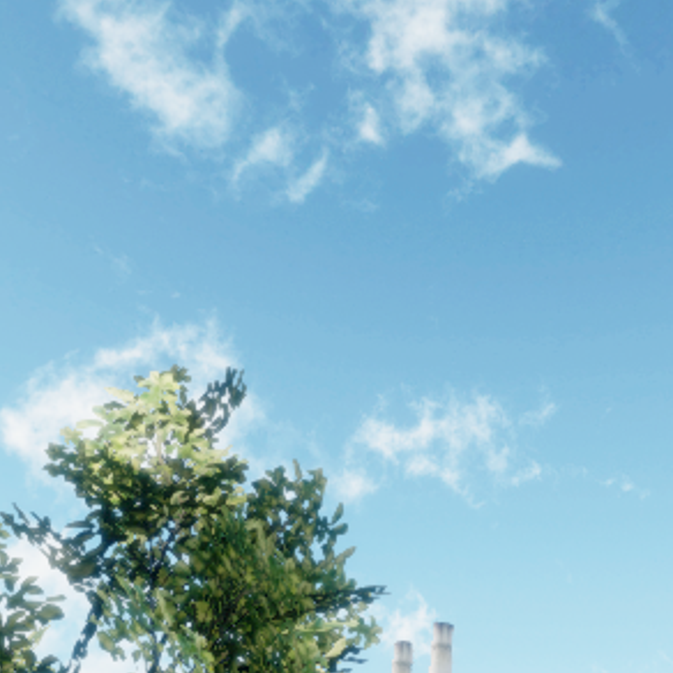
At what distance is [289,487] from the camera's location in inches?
240

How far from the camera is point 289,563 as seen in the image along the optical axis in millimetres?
4577

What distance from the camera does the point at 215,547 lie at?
5161 millimetres

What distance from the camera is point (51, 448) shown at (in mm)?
5914

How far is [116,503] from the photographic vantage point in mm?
7108
